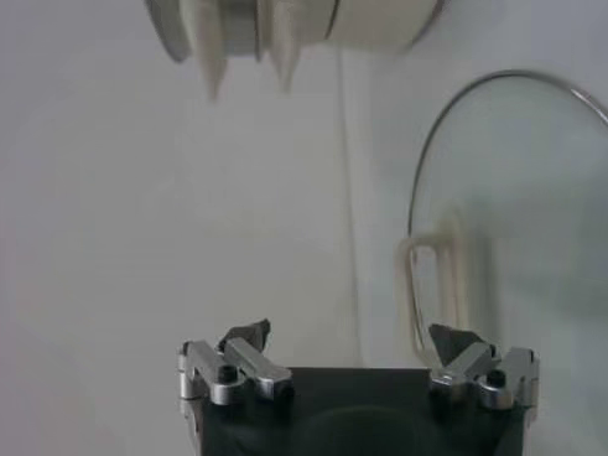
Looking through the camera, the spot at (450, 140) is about 13.2 in away.
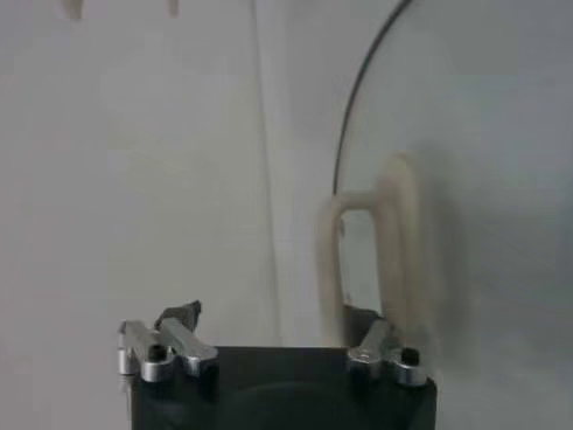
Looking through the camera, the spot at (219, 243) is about 22.8 in away.
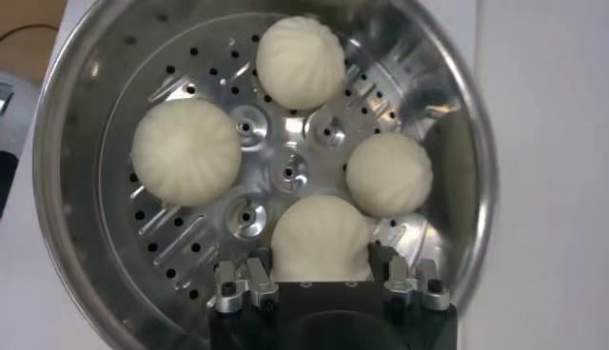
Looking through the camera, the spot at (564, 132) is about 15.7 in away.
